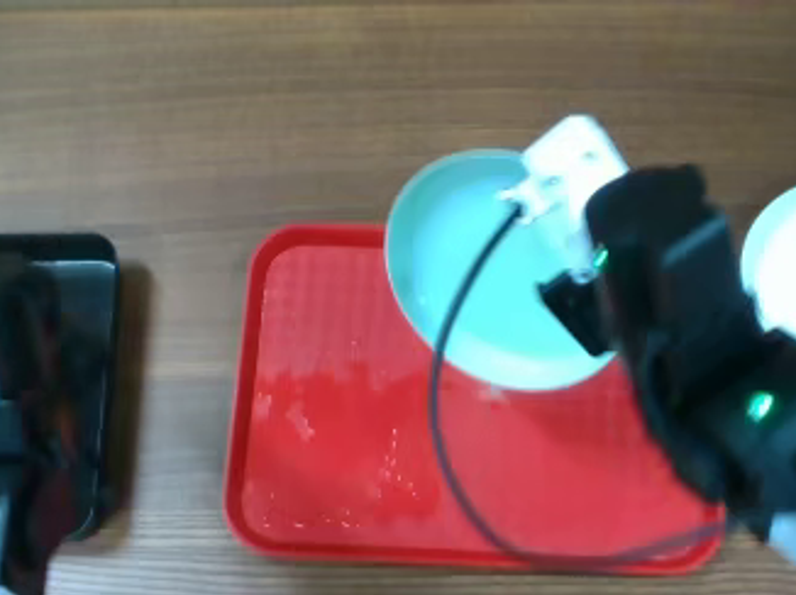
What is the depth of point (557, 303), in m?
0.647
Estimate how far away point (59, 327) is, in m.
0.632
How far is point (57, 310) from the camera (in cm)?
62.7
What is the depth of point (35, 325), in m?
0.531
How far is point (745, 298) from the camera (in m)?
0.523
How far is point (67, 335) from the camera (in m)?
0.635
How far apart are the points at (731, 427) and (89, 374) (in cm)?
37.0
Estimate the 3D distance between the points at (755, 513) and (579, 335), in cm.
18.9
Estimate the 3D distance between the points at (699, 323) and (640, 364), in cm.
5.0
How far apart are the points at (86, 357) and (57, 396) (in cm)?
5.7
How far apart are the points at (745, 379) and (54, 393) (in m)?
0.354
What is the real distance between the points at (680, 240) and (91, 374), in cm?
35.2
